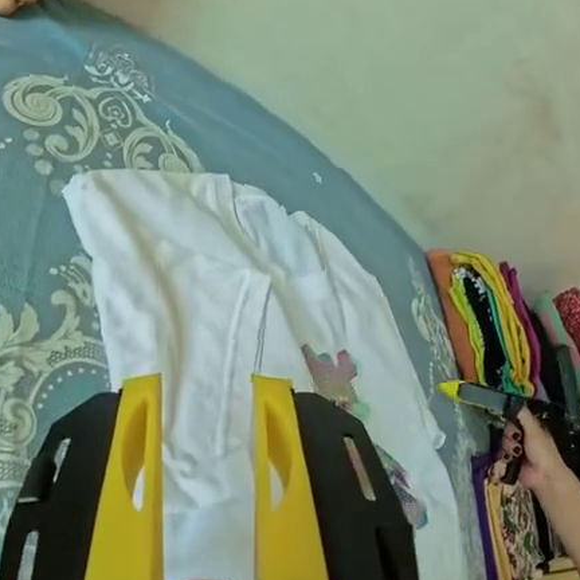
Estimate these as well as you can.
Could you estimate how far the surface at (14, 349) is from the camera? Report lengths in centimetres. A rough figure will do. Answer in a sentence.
The surface at (14, 349) sits about 22 cm away.
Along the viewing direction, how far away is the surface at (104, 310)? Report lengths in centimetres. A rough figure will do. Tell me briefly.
29 cm, roughly.
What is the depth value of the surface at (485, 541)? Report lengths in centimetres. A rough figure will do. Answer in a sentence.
It's roughly 72 cm from the lens.
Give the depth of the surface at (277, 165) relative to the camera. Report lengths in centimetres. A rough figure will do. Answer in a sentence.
It's roughly 70 cm from the lens.
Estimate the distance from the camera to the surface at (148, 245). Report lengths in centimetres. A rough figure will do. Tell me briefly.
Estimated at 36 cm.
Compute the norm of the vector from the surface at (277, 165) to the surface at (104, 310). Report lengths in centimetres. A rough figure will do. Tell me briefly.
Looks like 50 cm.
